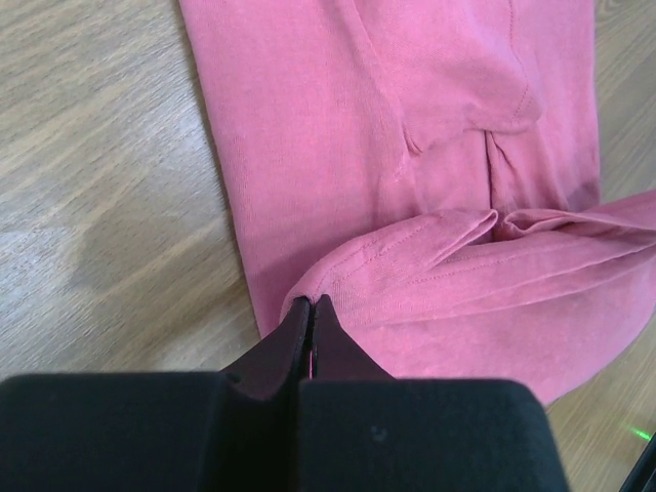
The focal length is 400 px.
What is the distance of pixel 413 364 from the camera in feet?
0.688

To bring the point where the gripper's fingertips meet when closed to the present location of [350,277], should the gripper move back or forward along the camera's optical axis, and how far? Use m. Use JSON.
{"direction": "forward", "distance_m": 0.027}

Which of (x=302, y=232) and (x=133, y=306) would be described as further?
(x=302, y=232)

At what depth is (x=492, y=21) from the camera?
0.708 ft

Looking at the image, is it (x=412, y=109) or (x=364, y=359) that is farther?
(x=412, y=109)

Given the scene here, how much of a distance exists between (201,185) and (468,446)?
6.07 inches

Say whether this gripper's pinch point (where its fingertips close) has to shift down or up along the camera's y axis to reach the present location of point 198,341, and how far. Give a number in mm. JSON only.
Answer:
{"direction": "down", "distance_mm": 20}

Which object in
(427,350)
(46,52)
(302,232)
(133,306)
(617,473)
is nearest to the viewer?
(46,52)

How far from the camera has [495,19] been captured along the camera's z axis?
0.217 m

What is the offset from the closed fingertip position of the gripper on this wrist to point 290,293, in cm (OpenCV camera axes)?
(-1.0, -0.1, 1.7)

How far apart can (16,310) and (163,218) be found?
0.059 m

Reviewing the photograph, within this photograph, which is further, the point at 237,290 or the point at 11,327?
the point at 237,290

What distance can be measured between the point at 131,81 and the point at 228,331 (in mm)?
107

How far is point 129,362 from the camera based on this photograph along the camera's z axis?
0.160 m

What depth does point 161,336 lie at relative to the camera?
6.50 inches

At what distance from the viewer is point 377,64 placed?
0.604 ft

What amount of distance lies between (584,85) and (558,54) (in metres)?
0.033

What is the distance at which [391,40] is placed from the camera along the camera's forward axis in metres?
0.182

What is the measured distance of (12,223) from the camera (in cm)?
13.6

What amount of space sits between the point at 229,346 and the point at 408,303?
0.085 m

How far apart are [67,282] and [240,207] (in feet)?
0.230

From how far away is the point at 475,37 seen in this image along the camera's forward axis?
0.198 meters

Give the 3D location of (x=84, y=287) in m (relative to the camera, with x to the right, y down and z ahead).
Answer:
(-0.092, 0.014, 0.149)

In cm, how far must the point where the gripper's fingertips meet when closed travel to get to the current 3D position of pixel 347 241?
4.4

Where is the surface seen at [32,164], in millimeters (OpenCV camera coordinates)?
(-102, -30, 136)

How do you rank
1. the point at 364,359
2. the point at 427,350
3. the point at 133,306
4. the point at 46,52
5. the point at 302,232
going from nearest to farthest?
the point at 364,359
the point at 46,52
the point at 133,306
the point at 302,232
the point at 427,350

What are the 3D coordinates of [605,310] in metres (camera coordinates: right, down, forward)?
(0.178, 0.038, 0.257)
